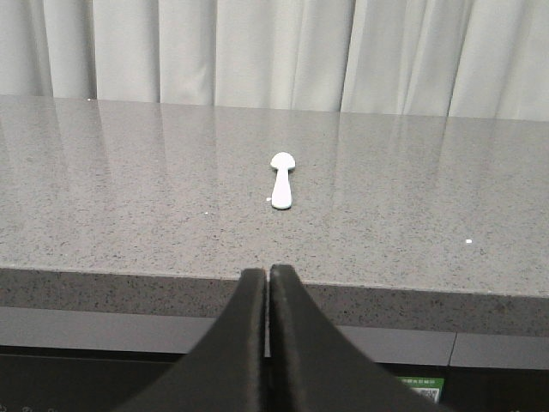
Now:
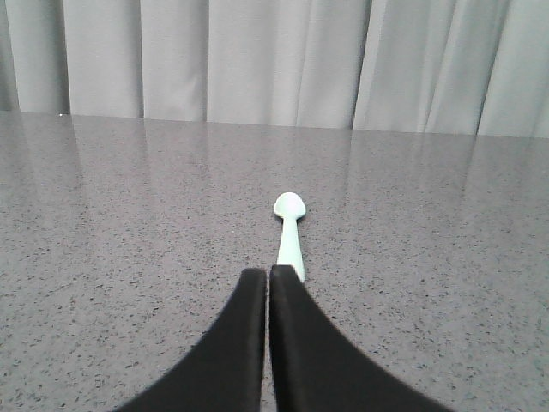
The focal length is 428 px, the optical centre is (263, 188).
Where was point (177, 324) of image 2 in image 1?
[202, 225]
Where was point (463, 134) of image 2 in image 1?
[435, 115]
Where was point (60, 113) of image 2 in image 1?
[88, 98]
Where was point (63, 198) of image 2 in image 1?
[105, 157]
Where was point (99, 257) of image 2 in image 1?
[141, 191]
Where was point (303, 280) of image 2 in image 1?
[290, 203]
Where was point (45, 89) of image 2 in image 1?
[75, 78]
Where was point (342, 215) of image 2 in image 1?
[324, 169]
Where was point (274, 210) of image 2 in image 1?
[271, 164]
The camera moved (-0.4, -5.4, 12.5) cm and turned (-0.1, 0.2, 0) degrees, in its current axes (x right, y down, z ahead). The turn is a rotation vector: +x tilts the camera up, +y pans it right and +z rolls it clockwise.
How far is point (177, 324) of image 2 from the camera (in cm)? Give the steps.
Same point in image 1: (202, 225)
Lens distortion: small
Without the rotation = (202, 225) rotated by (0.1, -0.2, 0) degrees = (200, 224)
Disparity in y = 224 - 324 = -100 px
Pixels from centre = 224 - 188 = 36 px
Depth = (focal length · move down - pixels from centre · move ahead) / disparity = (428 · (-5.4) - 36 · 12.5) / (-100) = (-2311.2 - 450) / (-100) = -2761.2 / (-100) = 27.6 cm
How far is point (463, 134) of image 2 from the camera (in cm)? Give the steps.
Same point in image 1: (435, 115)
Lens distortion: small
Without the rotation = (435, 115) rotated by (0.1, -0.2, 0) degrees = (433, 114)
Disparity in x = 433 - 463 = -30 px
Pixels from centre = 433 - 263 = 170 px
Depth = (focal length · move right - pixels from centre · move ahead) / disparity = (428 · (-0.4) - 170 · 12.5) / (-30) = (-171.2 - 2125) / (-30) = -2296.2 / (-30) = 76.5 cm
